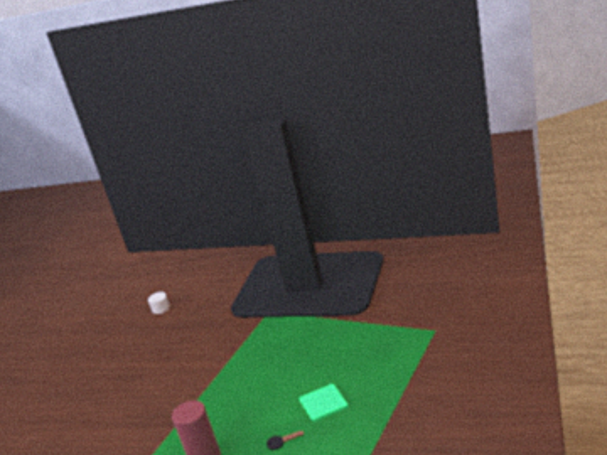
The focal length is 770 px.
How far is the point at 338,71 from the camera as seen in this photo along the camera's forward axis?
1011 millimetres

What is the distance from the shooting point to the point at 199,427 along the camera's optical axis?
863 mm

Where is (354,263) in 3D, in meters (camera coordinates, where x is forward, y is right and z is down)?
(1.215, 0.082, 0.058)

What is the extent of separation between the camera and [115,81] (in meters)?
1.105

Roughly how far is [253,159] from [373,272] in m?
0.263

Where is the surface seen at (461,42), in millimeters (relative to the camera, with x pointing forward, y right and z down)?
(953, 193, -226)

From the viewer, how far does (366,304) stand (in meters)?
1.110

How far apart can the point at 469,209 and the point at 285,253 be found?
276 mm

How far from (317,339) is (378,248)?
9.78 inches

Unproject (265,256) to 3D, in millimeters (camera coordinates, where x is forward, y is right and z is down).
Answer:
(1296, -64, 50)

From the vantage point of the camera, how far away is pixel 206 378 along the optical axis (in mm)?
1048

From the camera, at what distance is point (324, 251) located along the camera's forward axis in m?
1.289

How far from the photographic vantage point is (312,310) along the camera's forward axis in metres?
1.122

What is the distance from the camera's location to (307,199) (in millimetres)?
1121

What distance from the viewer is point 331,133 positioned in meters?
1.059
